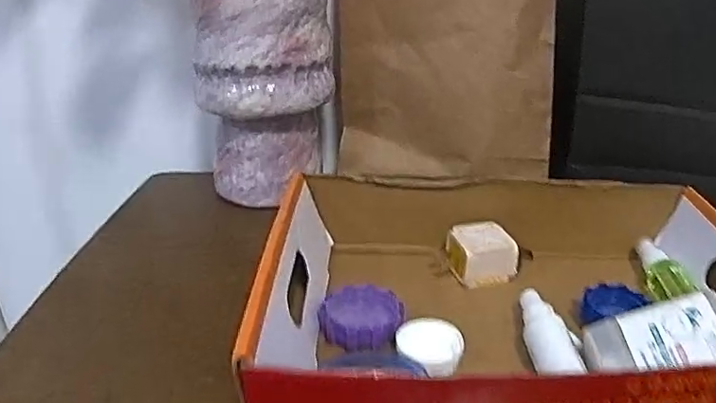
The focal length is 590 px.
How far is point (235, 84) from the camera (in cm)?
47.5
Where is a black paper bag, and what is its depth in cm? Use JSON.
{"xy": [684, 78], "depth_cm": 45.6}
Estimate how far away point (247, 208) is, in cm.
55.2
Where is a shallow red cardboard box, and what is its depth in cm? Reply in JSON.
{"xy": [336, 232], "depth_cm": 46.8}
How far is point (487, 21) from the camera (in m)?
0.494
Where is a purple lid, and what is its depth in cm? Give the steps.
Location: (358, 318)
Endpoints: (318, 317), (403, 317)
Span in the image = 403 - 318 = 85 px
Physical span ≈ 5.3 cm
Depth = focal length × physical span / span in the image = 590 × 5.3 / 85 = 36.8 cm
